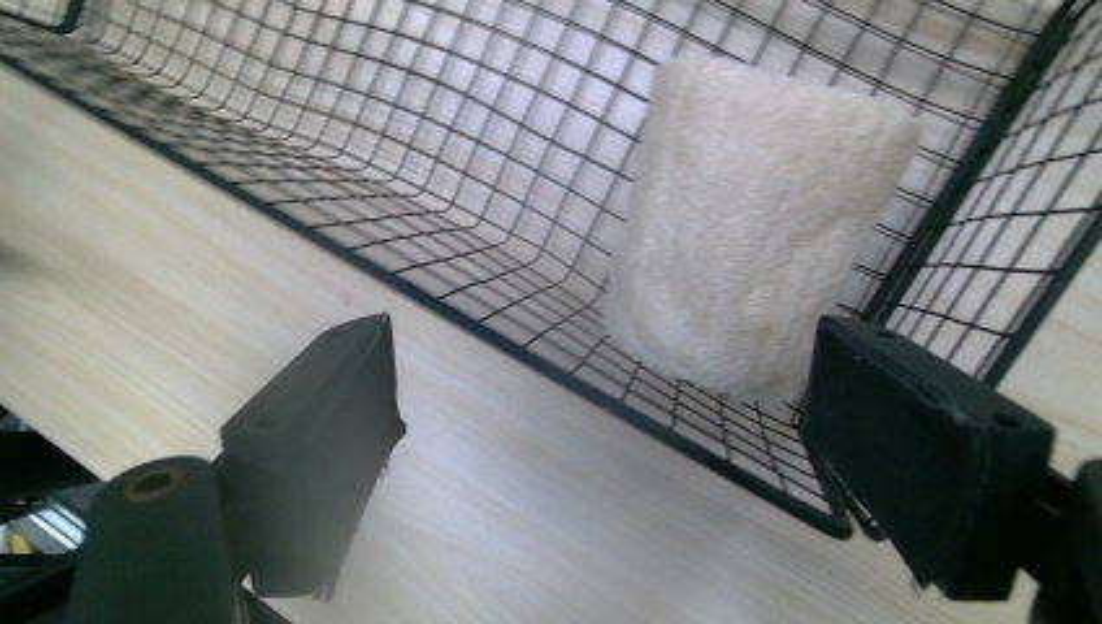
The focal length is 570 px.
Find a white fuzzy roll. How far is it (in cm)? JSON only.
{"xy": [757, 219], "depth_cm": 12.7}
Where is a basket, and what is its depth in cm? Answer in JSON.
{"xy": [435, 300], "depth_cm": 13.5}
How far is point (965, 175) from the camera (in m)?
0.17
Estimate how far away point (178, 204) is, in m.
0.26
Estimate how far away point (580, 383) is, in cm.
12.6
